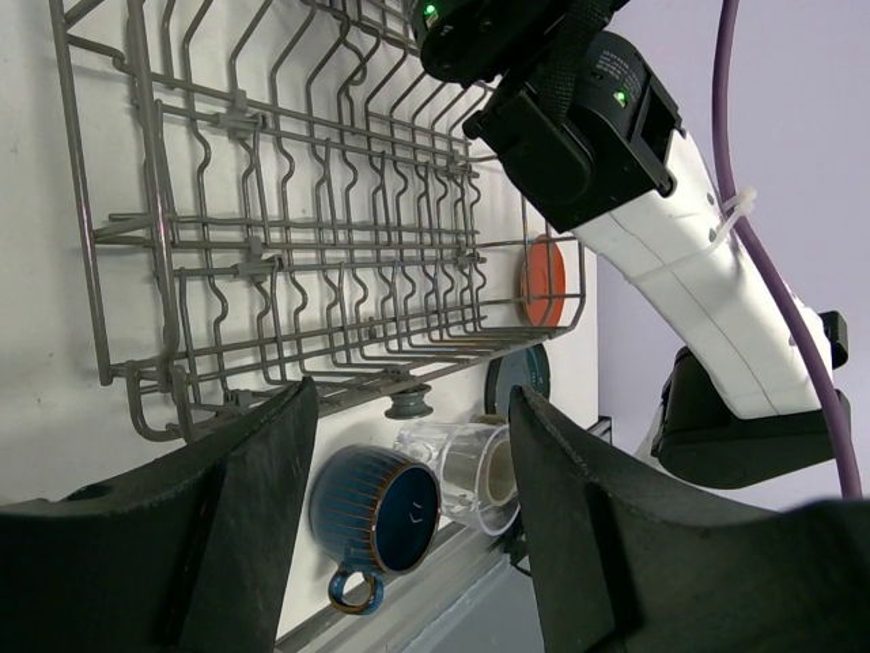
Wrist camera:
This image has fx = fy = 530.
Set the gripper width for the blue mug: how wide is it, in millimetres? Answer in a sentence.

The width across the blue mug works out to 88mm.

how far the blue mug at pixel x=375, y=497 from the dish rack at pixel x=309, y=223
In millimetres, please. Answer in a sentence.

The direct distance between the blue mug at pixel x=375, y=497 and the dish rack at pixel x=309, y=223 works out to 181mm.

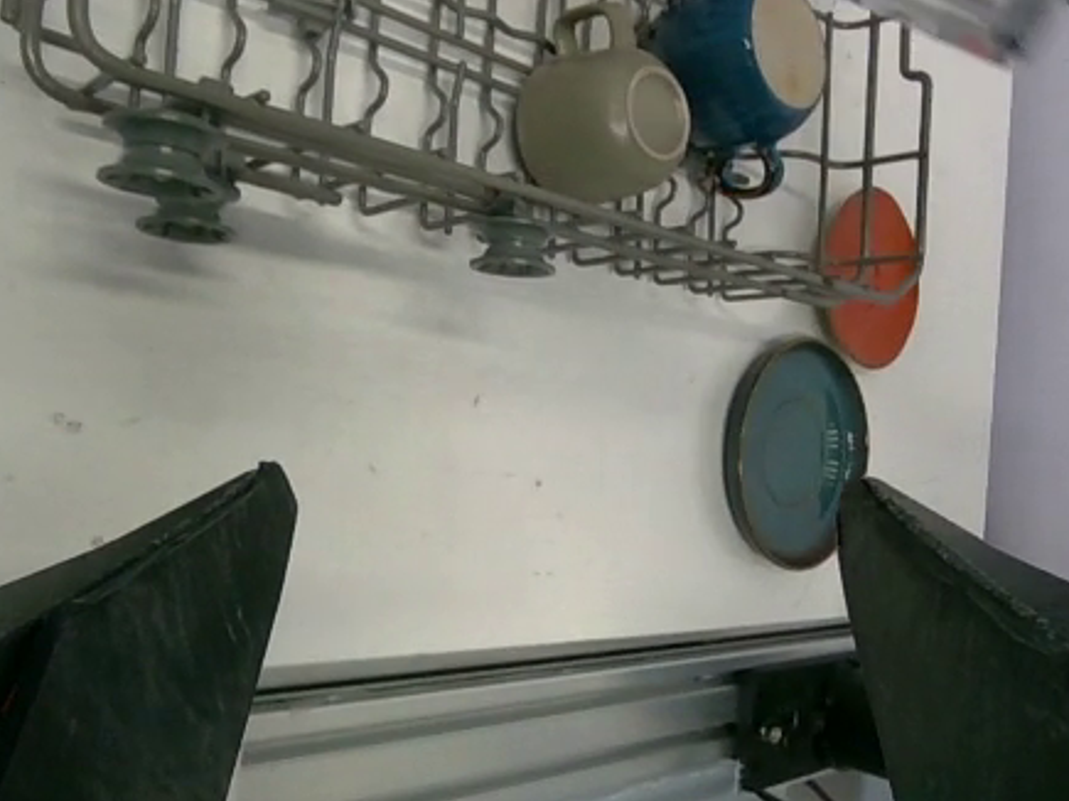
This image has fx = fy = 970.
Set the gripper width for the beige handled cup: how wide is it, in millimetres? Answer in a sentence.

The width across the beige handled cup works out to 72mm.

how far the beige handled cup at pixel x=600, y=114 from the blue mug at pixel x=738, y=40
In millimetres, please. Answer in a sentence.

The direct distance between the beige handled cup at pixel x=600, y=114 and the blue mug at pixel x=738, y=40 works out to 90mm.

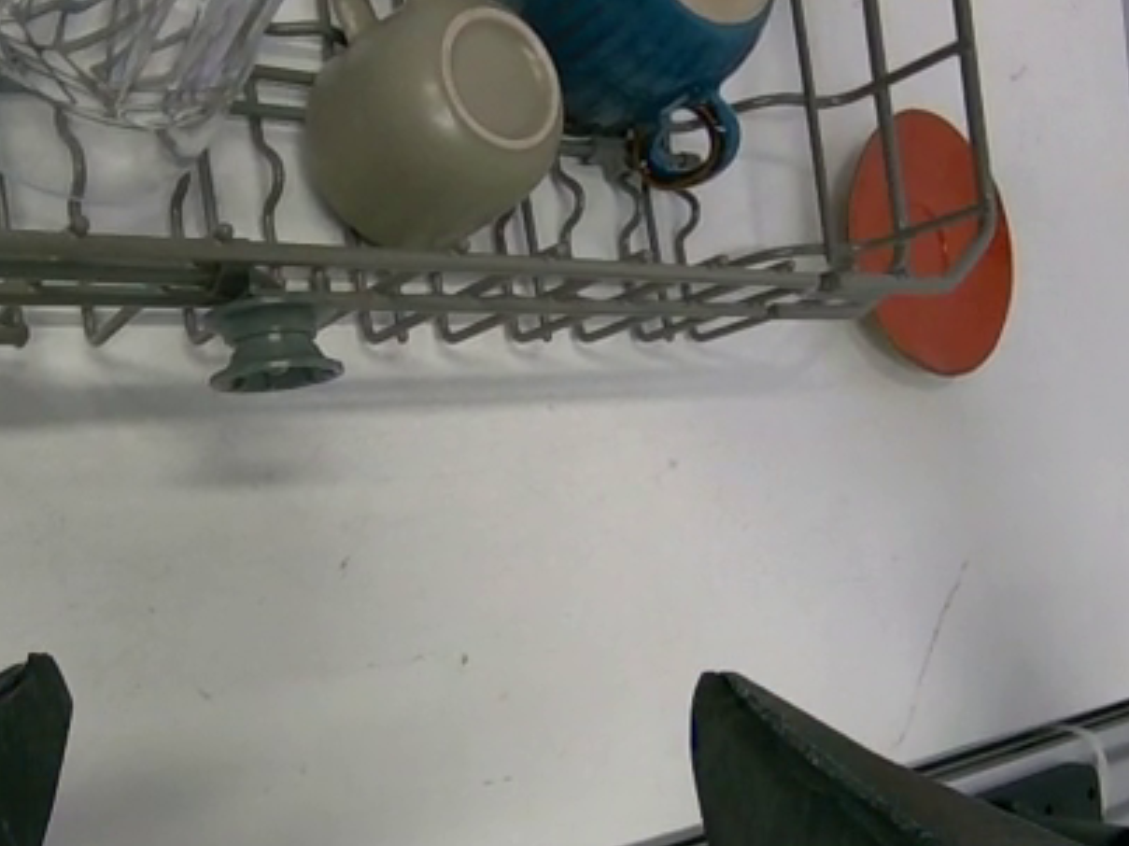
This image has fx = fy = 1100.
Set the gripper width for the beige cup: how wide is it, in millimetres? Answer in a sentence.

The width across the beige cup works out to 72mm.

